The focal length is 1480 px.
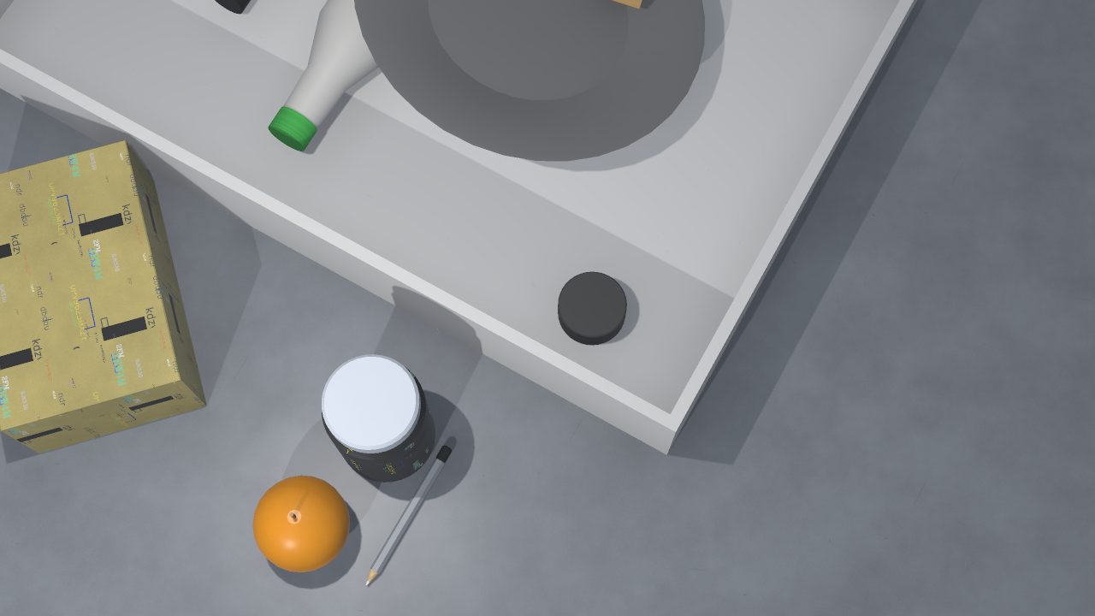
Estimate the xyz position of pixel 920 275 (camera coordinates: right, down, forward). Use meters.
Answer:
(0.265, -0.023, 1.050)

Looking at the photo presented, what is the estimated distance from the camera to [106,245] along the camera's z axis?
38.47 inches

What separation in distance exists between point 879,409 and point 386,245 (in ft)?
1.197

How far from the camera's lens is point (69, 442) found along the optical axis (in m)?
1.010

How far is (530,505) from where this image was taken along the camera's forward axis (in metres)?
1.003

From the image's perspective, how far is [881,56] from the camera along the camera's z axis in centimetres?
101.7

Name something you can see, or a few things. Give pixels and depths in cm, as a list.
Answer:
- cylinder [592, 308]: 101.8 cm
- bottle [324, 74]: 104.3 cm

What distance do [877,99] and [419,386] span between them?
1.351 ft

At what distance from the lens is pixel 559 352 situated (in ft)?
3.384

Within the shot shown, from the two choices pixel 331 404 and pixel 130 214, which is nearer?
pixel 331 404

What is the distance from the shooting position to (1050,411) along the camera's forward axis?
102.1 centimetres

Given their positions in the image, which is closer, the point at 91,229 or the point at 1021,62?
the point at 91,229

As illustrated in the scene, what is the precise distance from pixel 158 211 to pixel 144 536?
22.9cm

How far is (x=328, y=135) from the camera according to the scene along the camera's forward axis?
1079 mm

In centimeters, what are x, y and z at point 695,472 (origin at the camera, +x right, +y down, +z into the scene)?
(10.1, 11.3, 100.9)

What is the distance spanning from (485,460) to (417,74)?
268mm

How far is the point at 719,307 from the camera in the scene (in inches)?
40.96
